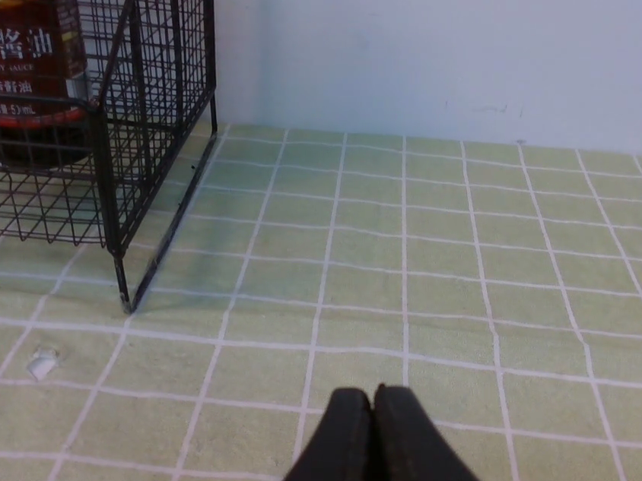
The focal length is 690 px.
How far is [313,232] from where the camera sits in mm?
463

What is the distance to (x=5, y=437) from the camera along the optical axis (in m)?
0.315

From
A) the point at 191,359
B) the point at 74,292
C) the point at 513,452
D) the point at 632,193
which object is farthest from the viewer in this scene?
the point at 632,193

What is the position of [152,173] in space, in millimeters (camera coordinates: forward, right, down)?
(426, -102, -41)

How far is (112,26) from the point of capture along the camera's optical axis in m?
0.547

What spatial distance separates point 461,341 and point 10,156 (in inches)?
11.46

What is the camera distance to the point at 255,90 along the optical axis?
585mm

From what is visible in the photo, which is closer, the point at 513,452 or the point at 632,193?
the point at 513,452

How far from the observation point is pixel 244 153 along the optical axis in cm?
55.5

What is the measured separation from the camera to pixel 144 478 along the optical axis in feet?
0.982

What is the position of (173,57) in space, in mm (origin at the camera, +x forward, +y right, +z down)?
(492, -103, -128)

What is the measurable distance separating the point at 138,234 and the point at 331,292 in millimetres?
133

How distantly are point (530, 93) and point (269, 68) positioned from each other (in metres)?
0.215

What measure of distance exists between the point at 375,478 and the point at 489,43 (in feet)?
1.650

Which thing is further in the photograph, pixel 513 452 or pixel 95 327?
pixel 95 327

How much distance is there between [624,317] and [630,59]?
0.245 meters

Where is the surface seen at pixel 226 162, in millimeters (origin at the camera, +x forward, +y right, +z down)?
(541, -73, -61)

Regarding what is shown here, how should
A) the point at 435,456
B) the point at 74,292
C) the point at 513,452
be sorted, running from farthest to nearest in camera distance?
1. the point at 74,292
2. the point at 513,452
3. the point at 435,456

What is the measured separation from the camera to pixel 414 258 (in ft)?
1.450

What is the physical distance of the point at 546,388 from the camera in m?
0.348

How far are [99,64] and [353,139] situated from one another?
212 mm

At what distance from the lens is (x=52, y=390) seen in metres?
0.338

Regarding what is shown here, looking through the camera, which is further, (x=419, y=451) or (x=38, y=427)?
(x=38, y=427)
